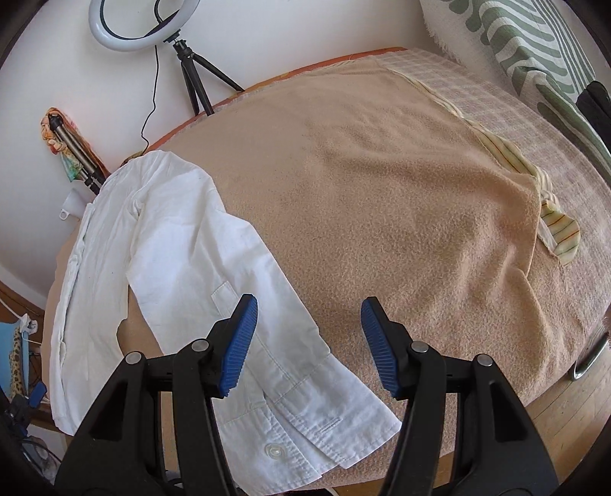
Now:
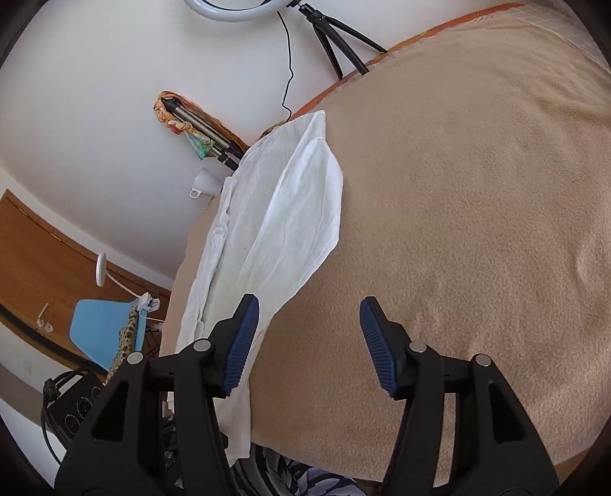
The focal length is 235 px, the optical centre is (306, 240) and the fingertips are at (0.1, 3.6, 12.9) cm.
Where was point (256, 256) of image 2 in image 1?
[99, 286]
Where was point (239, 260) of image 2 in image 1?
[87, 289]
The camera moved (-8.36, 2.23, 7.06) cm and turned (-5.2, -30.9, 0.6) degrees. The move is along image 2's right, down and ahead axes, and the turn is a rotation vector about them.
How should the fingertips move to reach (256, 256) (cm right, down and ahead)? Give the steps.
Match in image 1: (99, 286)
Lens distortion: too large to triangulate
Estimated depth ~ 25.7 cm
Right of the camera = (x - centre x) * depth / focal length = (256 - 306) * 25.7 / 235 = -5.5 cm
Down from the camera = (y - centre y) * depth / focal length = (256 - 240) * 25.7 / 235 = 1.7 cm
Offset = (right, down, depth) - fingertips = (-5.5, 1.7, 25.7) - (0.1, 3.6, 12.9) = (-5.6, -1.9, 12.8) cm
Would closing now pinch that exact spot? no
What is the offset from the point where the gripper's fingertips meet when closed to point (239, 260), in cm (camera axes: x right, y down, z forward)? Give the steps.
Match in image 1: (87, 289)
Lens distortion: too large to triangulate
Estimated depth ~ 34.2 cm
Right of the camera ~ -10.1 cm
Down from the camera ~ 3.0 cm
Offset = (right, down, depth) - fingertips = (-10.1, 3.0, 34.2) - (0.1, 3.6, 12.9) = (-10.2, -0.6, 21.3) cm
Would closing now pinch that exact spot? no
